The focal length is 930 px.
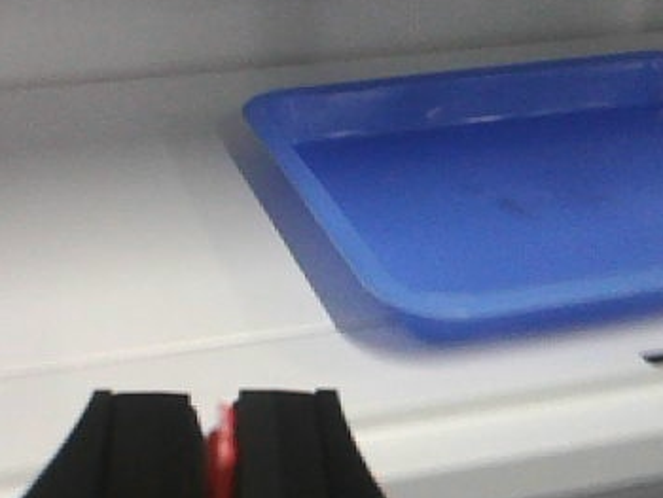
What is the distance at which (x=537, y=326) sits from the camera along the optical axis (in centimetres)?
40.8

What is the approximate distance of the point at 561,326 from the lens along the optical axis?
0.41 meters

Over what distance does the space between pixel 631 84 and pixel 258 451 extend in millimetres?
600

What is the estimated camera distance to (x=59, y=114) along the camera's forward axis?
0.63 metres

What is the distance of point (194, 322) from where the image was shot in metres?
0.41

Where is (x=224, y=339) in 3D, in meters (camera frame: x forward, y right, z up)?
(0.403, -0.046, -0.039)

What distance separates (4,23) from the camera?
0.65m

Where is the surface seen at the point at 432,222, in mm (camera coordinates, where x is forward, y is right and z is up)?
(495, 52, 14)

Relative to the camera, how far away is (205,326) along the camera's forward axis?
1.348 feet

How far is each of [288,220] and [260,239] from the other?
0.084 ft

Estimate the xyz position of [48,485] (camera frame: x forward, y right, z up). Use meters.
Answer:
(0.092, -0.028, -0.024)

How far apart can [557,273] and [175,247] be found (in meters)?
0.18

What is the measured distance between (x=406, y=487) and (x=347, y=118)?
292 millimetres

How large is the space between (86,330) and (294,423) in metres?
0.31

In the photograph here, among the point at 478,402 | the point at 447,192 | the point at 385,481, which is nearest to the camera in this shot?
the point at 385,481

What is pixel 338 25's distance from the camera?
734 mm

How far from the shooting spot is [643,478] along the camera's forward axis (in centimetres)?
38.6

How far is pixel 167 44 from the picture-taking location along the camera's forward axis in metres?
0.69

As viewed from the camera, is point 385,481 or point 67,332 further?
point 67,332

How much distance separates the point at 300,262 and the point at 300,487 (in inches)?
14.31

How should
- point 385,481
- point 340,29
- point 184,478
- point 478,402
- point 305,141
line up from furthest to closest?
point 340,29
point 305,141
point 478,402
point 385,481
point 184,478

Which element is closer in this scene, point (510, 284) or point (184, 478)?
point (184, 478)

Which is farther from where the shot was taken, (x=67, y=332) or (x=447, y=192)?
(x=447, y=192)
